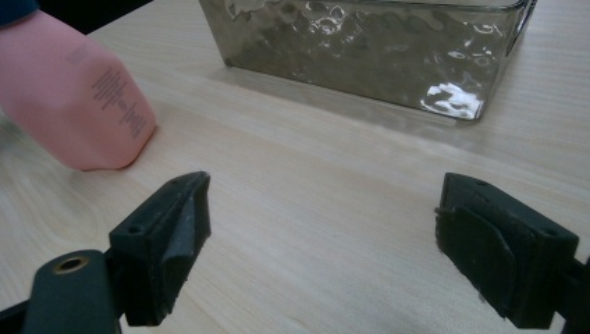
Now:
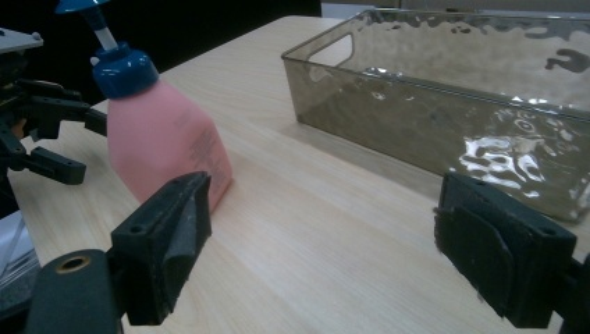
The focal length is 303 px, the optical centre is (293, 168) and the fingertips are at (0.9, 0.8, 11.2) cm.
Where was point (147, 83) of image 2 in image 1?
[21, 11]
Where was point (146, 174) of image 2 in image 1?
[45, 117]
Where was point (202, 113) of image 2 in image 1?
[104, 51]
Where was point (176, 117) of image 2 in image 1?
[68, 52]
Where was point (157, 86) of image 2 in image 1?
[37, 17]
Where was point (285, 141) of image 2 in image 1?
[213, 85]
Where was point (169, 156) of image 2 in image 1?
[66, 96]
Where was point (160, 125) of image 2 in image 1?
[49, 60]
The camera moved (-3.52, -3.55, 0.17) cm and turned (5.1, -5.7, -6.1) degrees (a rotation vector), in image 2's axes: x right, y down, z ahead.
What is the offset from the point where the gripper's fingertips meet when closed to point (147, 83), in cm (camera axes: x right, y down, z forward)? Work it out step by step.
Same point in image 1: (21, 11)
Lens distortion: small
Corrected for the turn = (21, 11) rotated by (-5.1, 5.7, 6.1) degrees = (95, 31)
Parallax in x = 95 - 147 = -52 px
Pixels from centre = 95 - 293 = -198 px
Depth = (focal length * move right - pixels from centre * move ahead) / parallax = (303 * (-3.52) - (-198) * 0.17) / (-52) = (-1066.56 - (-33.66)) / (-52) = -1032.9 / (-52) = 19.9 cm
Right of the camera = (x - centre x) * depth / focal length = (147 - 293) * 19.9 / 303 = -9.6 cm
Down from the camera = (y - centre y) * depth / focal length = (83 - 168) * 19.9 / 303 = -5.6 cm
From the fingertips = (right, down, depth) - fingertips = (-9.6, -5.6, 19.9) - (0.9, 0.8, 11.2) = (-10.5, -6.4, 8.7) cm
Between the fingers? no
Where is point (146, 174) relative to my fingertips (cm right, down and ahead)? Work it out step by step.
Same point in image 1: (45, 117)
Lens distortion: small
Corrected for the turn = (45, 117) rotated by (-5.1, 5.7, 6.1) degrees = (99, 125)
Parallax in y = 125 - 174 = -49 px
Pixels from centre = 125 - 168 = -43 px
Depth = (focal length * move down - pixels from centre * move ahead) / parallax = (303 * (-3.55) - (-43) * 0.17) / (-49) = (-1075.65 - (-7.31)) / (-49) = -1068.34 / (-49) = 21.8 cm
Right of the camera = (x - centre x) * depth / focal length = (146 - 293) * 21.8 / 303 = -10.6 cm
Down from the camera = (y - centre y) * depth / focal length = (174 - 168) * 21.8 / 303 = 0.4 cm
From the fingertips = (right, down, depth) - fingertips = (-10.6, 0.4, 21.8) - (0.9, 0.8, 11.2) = (-11.5, -0.4, 10.6) cm
Between the fingers? no
